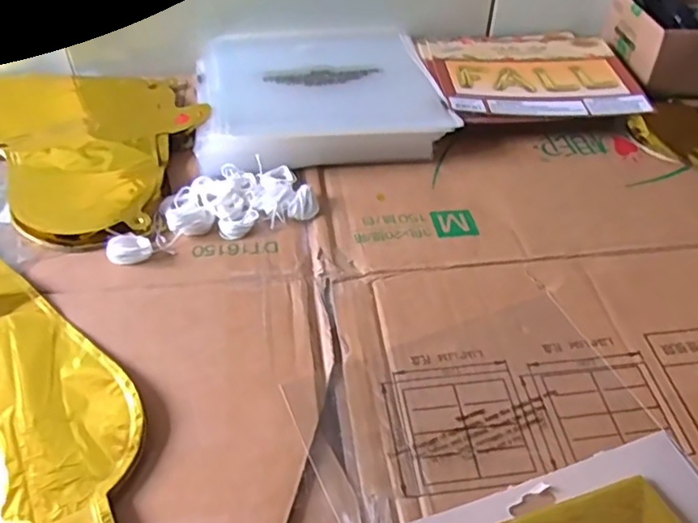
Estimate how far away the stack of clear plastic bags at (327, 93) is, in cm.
62.1
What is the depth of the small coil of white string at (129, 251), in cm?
46.0
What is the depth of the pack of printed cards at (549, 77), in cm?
63.9
